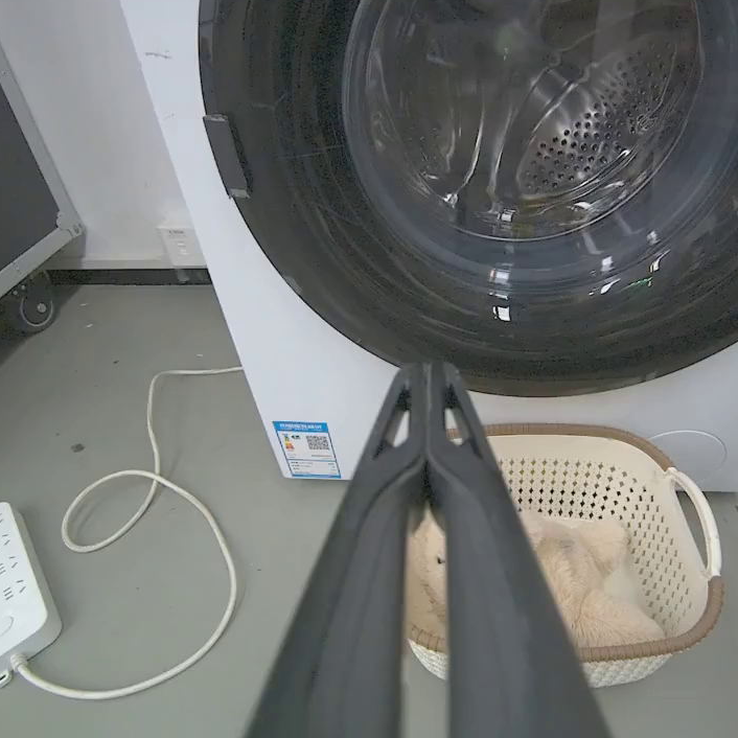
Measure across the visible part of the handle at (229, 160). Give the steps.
True size ≈ 6.1 cm
Edge pixels: (213, 114), (243, 197)
Size in pixels = sqrt((243 - 213)^2 + (197 - 114)^2) = 88 px
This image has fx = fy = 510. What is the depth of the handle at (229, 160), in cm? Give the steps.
Distance = focal length * true size / size in pixels = 510 * 6.1 / 88 = 35.4 cm
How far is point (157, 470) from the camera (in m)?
0.742
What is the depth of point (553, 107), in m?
0.416
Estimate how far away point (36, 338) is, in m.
1.056
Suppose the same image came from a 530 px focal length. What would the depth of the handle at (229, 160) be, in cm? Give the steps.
Distance = focal length * true size / size in pixels = 530 * 6.1 / 88 = 36.7 cm
